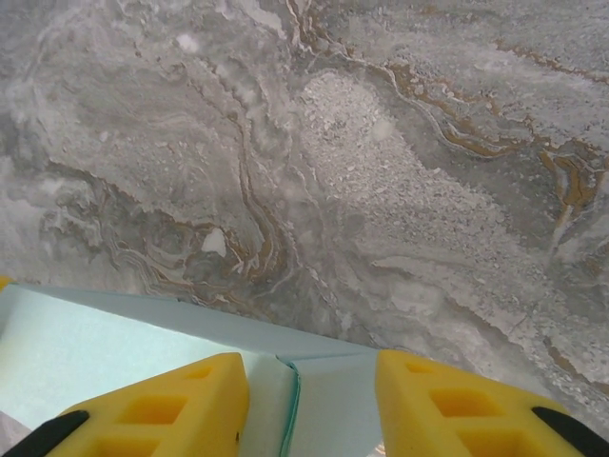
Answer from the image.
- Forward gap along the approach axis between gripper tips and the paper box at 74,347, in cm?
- ~3.2 centimeters
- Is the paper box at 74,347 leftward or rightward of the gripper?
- left
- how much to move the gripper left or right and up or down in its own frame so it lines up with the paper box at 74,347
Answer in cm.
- 8.3 centimeters to the left and 2.2 centimeters down
